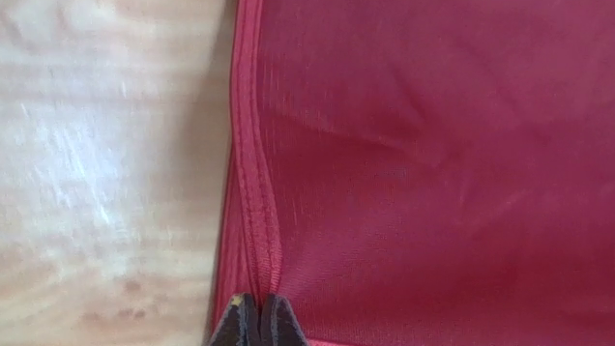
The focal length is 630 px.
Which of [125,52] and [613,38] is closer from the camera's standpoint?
[125,52]

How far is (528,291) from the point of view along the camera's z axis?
0.232m

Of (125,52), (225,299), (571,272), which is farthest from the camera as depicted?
(571,272)

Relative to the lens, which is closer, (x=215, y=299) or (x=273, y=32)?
(x=273, y=32)

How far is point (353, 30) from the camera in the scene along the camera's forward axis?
0.204 m

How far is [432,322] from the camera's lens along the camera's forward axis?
0.716 feet

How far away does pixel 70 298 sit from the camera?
213 millimetres

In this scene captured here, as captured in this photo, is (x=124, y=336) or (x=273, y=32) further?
(x=124, y=336)

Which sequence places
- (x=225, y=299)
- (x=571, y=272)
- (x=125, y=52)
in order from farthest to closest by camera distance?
(x=571, y=272)
(x=225, y=299)
(x=125, y=52)

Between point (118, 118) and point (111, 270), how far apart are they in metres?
0.054

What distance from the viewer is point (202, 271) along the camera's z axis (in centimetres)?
22.0

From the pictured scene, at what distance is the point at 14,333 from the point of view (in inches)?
8.36

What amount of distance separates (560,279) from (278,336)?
0.519 feet

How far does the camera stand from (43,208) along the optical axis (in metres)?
0.202

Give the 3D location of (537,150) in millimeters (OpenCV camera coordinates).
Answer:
(80, -7, 228)

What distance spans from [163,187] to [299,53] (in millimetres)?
62

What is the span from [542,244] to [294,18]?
4.73 inches

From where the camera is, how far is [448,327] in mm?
221

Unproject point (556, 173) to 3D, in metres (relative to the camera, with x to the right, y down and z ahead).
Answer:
(0.089, 0.001, 0.232)

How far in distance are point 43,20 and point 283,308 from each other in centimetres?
12.0

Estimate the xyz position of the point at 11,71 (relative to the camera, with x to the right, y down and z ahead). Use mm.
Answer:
(-91, -31, 189)

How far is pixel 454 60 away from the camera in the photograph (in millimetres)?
214

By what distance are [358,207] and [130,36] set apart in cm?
9.0
